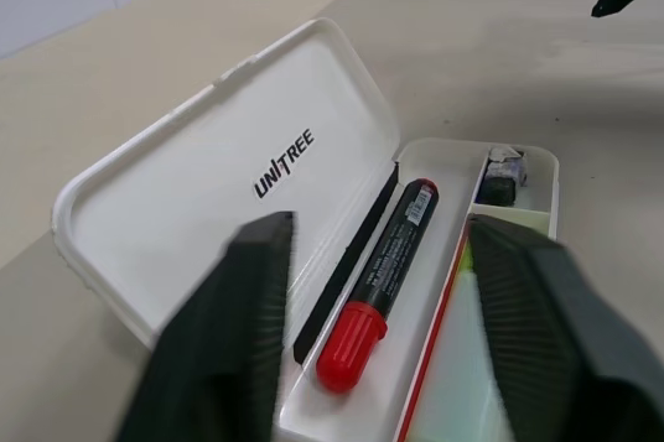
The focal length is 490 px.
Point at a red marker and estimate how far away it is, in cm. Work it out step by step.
Location: (362, 327)
Edge pixels: (361, 276), (397, 294)
Size in the image = sqrt((397 - 361)^2 + (294 - 276)^2) = 40 px
True size: about 1.7 cm
Distance = focal length * true size / size in the image = 490 * 1.7 / 40 = 20.8 cm
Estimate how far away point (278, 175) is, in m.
0.216
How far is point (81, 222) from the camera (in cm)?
14.7
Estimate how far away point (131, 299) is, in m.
0.152
